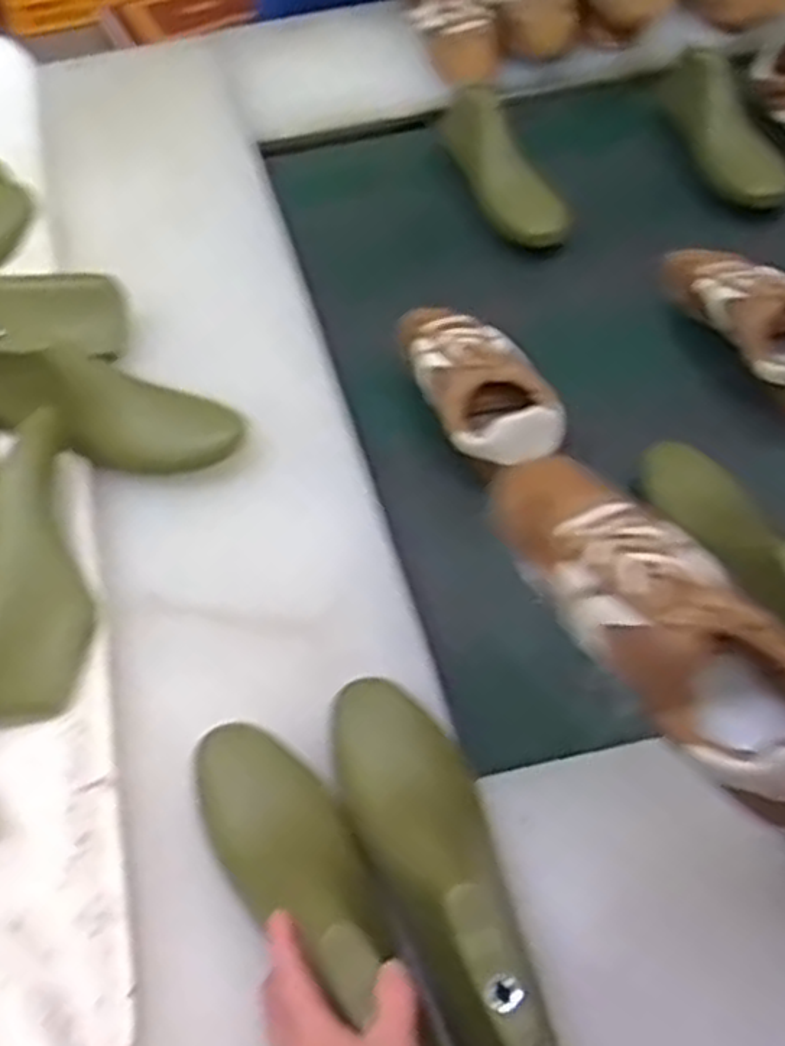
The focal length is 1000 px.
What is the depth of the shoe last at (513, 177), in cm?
112.0
